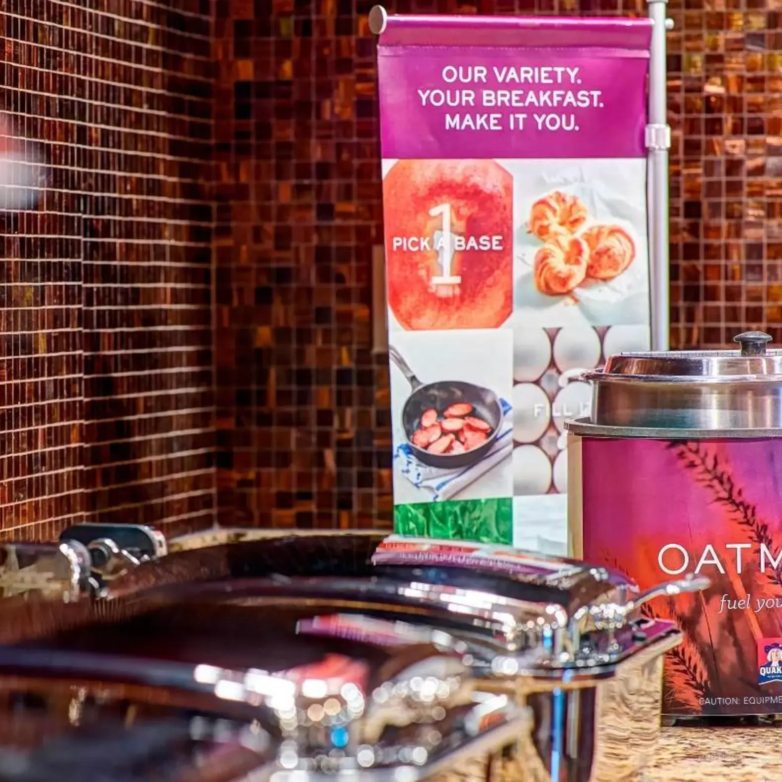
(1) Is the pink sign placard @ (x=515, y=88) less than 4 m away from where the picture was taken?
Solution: Yes.
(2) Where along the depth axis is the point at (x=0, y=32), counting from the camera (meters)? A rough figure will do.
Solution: That's 2.91 m.
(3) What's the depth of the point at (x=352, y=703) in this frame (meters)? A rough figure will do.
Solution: 2.01 m from the camera.
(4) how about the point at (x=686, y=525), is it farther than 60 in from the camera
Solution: Yes.
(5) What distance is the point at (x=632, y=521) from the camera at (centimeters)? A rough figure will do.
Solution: The depth is 272 cm.
